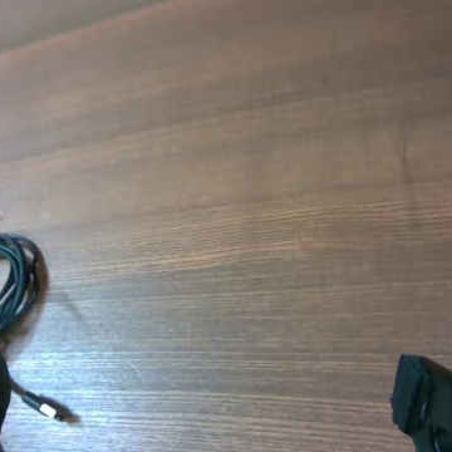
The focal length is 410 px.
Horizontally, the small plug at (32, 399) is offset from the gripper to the left.
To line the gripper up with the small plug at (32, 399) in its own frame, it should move 119 millimetres left and 148 millimetres down.
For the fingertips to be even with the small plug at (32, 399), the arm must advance 125 millimetres.
